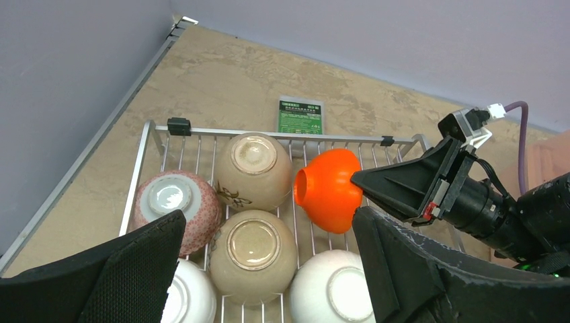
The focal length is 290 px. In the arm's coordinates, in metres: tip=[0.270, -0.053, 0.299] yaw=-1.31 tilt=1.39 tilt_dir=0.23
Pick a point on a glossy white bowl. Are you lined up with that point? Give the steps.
Glossy white bowl: pixel (329, 289)
Where the gripper would land if lowered vertically: (253, 281)
Offset right in the image ~ 0.081 m
Offset up in the image ~ -0.008 m
Image right, in the arm's axes = (cos(yaw), sin(yaw)) = (cos(-1.31), sin(-1.31)) = (0.258, -0.966)
Image up, in the arm's axes = (-sin(yaw), cos(yaw)) = (0.966, 0.258)
Move = offset right * image right + offset up * image up = 0.081 * (0.258, -0.966) + (-0.008) * (0.966, 0.258) = (0.013, -0.080) m
Target = tip + move = (0.270, -0.053) + (0.013, -0.080) = (0.283, -0.133) m
Length of the move = sqrt(0.013**2 + (-0.080)**2) = 0.081 m
Lined up (within 0.02 m)? 0.081 >= 0.02, so no
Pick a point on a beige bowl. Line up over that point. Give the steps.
Beige bowl: pixel (252, 262)
Where the gripper would land if lowered vertically: (253, 281)
Offset right in the image ~ -0.002 m
Offset up in the image ~ 0.017 m
Image right, in the arm's axes = (cos(yaw), sin(yaw)) = (cos(-1.31), sin(-1.31)) = (0.258, -0.966)
Image up, in the arm's axes = (-sin(yaw), cos(yaw)) = (0.966, 0.258)
Move = offset right * image right + offset up * image up = -0.002 * (0.258, -0.966) + 0.017 * (0.966, 0.258) = (0.016, 0.006) m
Target = tip + move = (0.270, -0.053) + (0.016, 0.006) = (0.286, -0.047) m
Length of the move = sqrt(0.016**2 + 0.006**2) = 0.017 m
Lined up before the move (within 0.02 m)? 0.017 < 0.02, so yes
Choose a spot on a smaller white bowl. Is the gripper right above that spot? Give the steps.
Smaller white bowl: pixel (191, 304)
Where the gripper would land if lowered vertically: (253, 281)
Offset right in the image ~ -0.061 m
Offset up in the image ~ -0.023 m
Image right, in the arm's axes = (cos(yaw), sin(yaw)) = (cos(-1.31), sin(-1.31)) = (0.258, -0.966)
Image up, in the arm's axes = (-sin(yaw), cos(yaw)) = (0.966, 0.258)
Move = offset right * image right + offset up * image up = -0.061 * (0.258, -0.966) + (-0.023) * (0.966, 0.258) = (-0.038, 0.053) m
Target = tip + move = (0.270, -0.053) + (-0.038, 0.053) = (0.232, 0.000) m
Length of the move = sqrt((-0.038)**2 + 0.053**2) = 0.065 m
Lined up (within 0.02 m)? 0.065 >= 0.02, so no
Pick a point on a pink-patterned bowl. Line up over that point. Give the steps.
Pink-patterned bowl: pixel (175, 191)
Where the gripper would land if lowered vertically: (253, 281)
Offset right in the image ~ -0.097 m
Offset up in the image ~ 0.096 m
Image right, in the arm's axes = (cos(yaw), sin(yaw)) = (cos(-1.31), sin(-1.31)) = (0.258, -0.966)
Image up, in the arm's axes = (-sin(yaw), cos(yaw)) = (0.966, 0.258)
Move = offset right * image right + offset up * image up = -0.097 * (0.258, -0.966) + 0.096 * (0.966, 0.258) = (0.068, 0.118) m
Target = tip + move = (0.270, -0.053) + (0.068, 0.118) = (0.338, 0.065) m
Length of the move = sqrt(0.068**2 + 0.118**2) = 0.136 m
Lined up before the move (within 0.02 m)? 0.136 >= 0.02, so no
